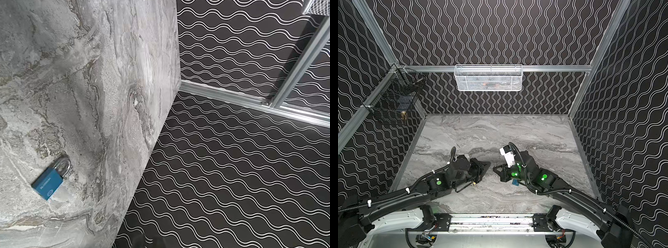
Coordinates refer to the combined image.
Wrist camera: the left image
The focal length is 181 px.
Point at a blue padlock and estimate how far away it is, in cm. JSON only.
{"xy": [50, 181], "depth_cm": 26.9}
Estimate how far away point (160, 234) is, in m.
0.63
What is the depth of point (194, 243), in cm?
59.5
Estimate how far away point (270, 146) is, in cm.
68.2
